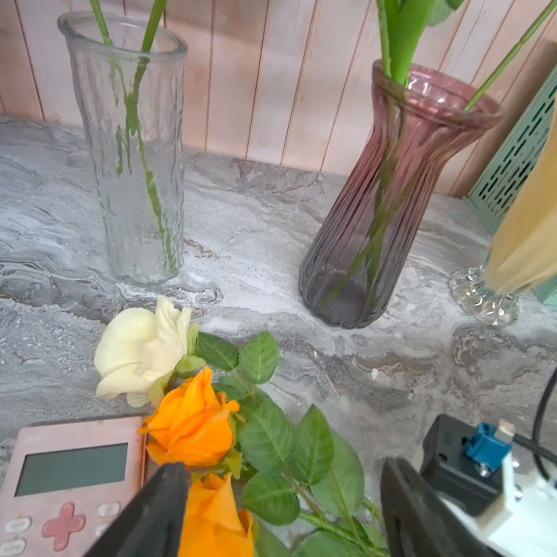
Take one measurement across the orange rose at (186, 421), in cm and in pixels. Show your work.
Physical size ≈ 4.8 cm
Edge pixels: (166, 395), (218, 461)
Size in the image = √((218 - 166)² + (461 - 395)²) = 84 px
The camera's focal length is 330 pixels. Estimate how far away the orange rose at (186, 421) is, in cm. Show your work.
Depth = focal length · physical size / size in the image = 330 · 4.8 / 84 = 18.9 cm
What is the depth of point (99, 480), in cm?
20.5
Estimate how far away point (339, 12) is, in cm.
46.5
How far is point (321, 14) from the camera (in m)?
0.465
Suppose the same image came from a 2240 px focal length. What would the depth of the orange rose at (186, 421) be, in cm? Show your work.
Depth = focal length · physical size / size in the image = 2240 · 4.8 / 84 = 128.0 cm
